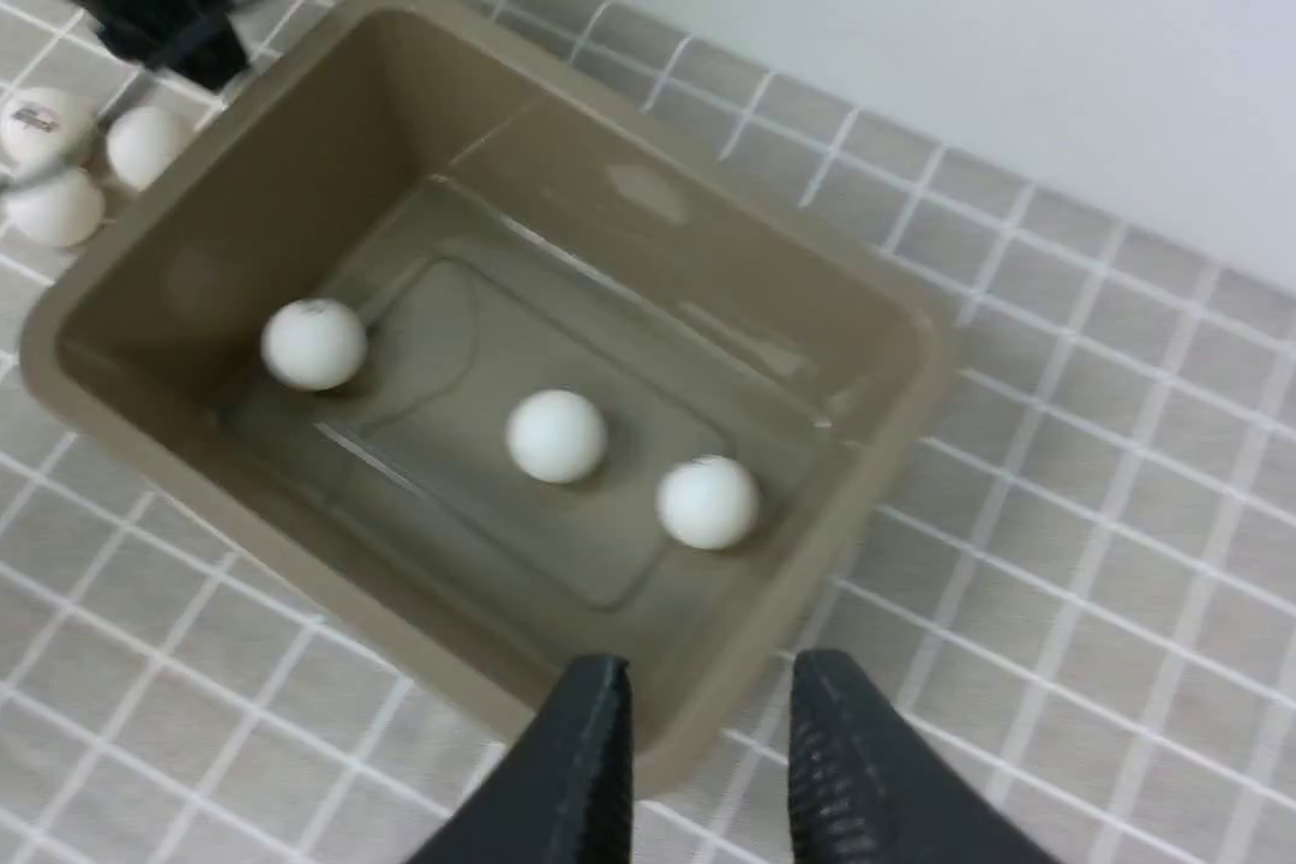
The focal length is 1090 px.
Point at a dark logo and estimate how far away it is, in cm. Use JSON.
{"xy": [47, 124], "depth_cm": 55.0}
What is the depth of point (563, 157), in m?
0.479
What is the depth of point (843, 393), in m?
0.491
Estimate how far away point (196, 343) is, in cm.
47.6
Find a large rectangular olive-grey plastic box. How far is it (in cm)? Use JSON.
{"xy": [654, 204], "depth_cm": 46.8}
